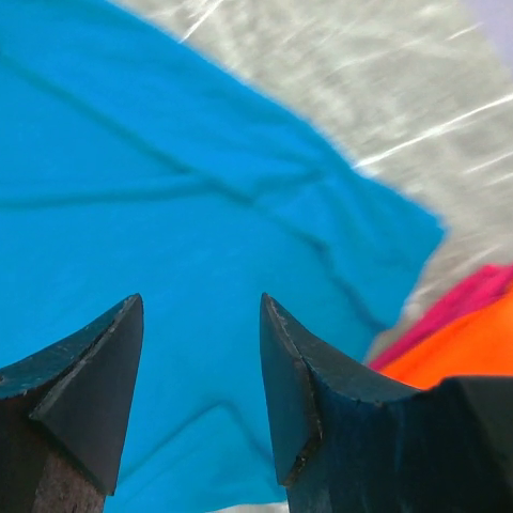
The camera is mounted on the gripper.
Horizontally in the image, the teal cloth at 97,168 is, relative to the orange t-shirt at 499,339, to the left.
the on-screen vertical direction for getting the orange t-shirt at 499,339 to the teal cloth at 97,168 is up
